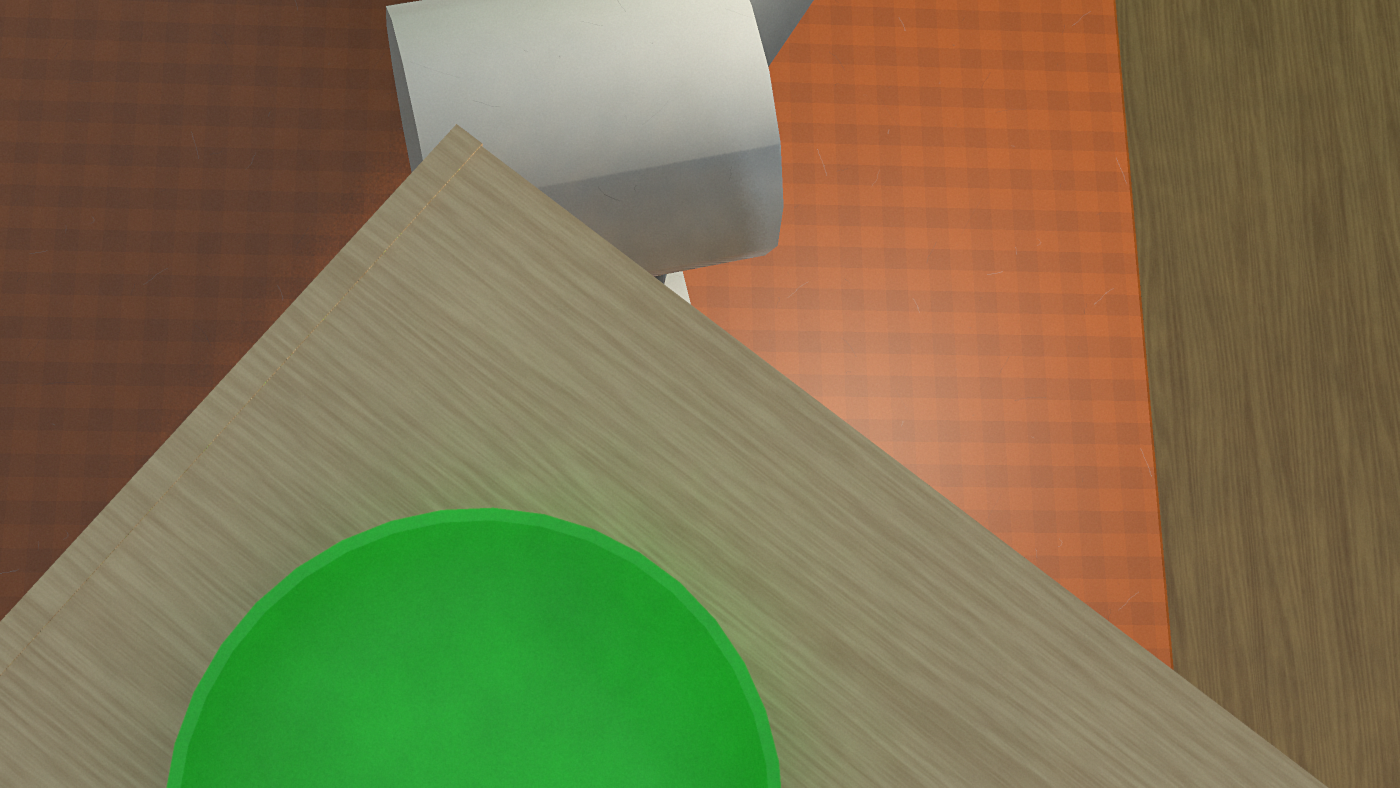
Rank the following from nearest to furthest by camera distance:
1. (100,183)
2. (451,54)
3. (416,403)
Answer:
(416,403), (451,54), (100,183)

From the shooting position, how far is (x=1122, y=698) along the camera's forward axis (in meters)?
0.479

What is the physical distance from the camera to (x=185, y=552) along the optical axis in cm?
46.7

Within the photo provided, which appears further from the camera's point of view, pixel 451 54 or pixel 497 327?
pixel 451 54

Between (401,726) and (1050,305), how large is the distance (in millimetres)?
676

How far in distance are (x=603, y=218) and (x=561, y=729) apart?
0.724 feet

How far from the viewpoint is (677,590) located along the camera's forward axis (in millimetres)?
450

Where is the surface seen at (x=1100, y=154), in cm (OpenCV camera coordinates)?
(22.4, -13.4, 109.7)

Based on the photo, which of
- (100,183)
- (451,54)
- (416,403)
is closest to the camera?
(416,403)

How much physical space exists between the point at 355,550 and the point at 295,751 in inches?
1.91

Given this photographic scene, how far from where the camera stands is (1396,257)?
6.810 ft

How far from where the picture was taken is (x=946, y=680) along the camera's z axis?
1.561 ft

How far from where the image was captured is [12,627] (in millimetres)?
457

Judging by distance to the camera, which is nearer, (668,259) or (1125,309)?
(668,259)

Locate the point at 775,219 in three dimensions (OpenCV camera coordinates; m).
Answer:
(0.025, -0.058, 0.653)

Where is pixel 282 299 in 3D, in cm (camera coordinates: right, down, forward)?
(-21.8, -4.9, 102.5)

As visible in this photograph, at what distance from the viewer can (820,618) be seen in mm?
477

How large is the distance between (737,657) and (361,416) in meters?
0.112

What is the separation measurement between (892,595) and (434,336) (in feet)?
0.428

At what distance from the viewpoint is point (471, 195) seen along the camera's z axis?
1.644 ft

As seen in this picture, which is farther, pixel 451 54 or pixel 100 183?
pixel 100 183

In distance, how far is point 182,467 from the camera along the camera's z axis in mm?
472

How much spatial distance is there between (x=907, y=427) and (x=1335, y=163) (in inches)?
48.69
